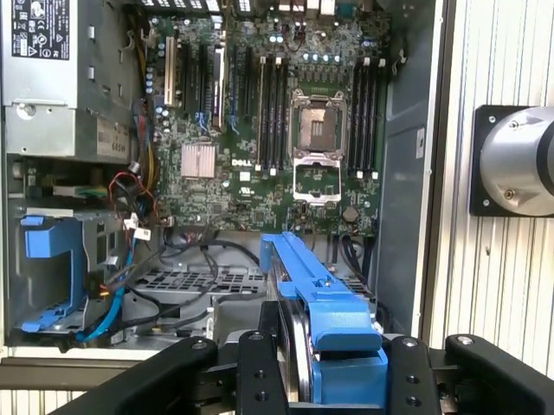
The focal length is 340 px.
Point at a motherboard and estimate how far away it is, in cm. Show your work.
Location: (268, 103)
Endpoints: (154, 115), (383, 123)
Apparent size = √((383 - 154)² + (123 - 115)²) = 229 px
Physical size ≈ 30.9 cm
Distance from the camera = focal length · physical size / apparent size = 340 · 30.9 / 229 = 45.9 cm
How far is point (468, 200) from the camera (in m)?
0.514
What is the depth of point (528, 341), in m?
0.531
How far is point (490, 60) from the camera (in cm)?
49.6
